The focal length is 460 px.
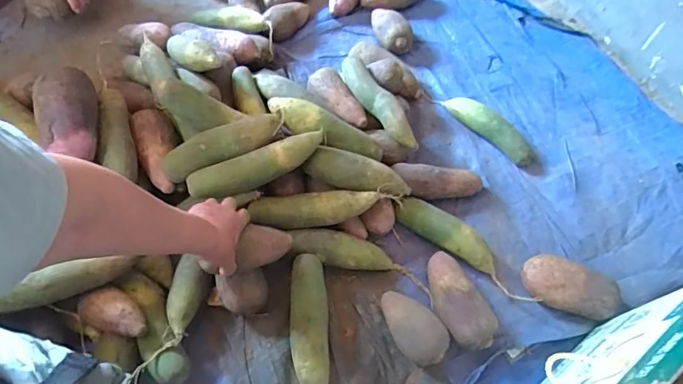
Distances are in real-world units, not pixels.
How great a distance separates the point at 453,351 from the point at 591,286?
9.20 inches

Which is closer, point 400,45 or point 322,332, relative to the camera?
point 322,332

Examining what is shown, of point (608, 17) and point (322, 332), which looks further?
point (608, 17)

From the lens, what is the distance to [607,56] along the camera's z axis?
1.010 m

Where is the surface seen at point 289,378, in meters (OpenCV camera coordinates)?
(-0.078, 0.280, 0.687)

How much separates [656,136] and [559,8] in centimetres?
38.2

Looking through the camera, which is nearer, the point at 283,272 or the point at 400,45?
the point at 283,272

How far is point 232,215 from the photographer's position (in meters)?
0.615

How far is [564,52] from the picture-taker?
40.49 inches

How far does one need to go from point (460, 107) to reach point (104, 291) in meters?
0.701

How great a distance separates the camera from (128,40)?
0.905m

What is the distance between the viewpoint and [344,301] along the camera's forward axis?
744mm

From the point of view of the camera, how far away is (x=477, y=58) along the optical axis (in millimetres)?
1022

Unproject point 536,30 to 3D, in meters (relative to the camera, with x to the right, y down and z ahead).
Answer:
(0.450, -0.373, 1.056)

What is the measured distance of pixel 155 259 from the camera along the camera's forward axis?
0.718 meters

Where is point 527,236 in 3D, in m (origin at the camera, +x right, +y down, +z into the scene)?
(0.330, 0.079, 0.814)

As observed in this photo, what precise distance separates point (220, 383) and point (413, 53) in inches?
30.12

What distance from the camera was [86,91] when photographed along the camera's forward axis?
2.147 feet

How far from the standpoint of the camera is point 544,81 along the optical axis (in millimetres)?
991

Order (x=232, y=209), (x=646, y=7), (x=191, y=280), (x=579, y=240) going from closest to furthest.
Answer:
(x=232, y=209), (x=191, y=280), (x=579, y=240), (x=646, y=7)

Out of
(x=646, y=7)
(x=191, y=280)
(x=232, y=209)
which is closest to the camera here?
(x=232, y=209)

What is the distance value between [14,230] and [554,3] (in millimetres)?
1187

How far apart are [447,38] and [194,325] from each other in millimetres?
809
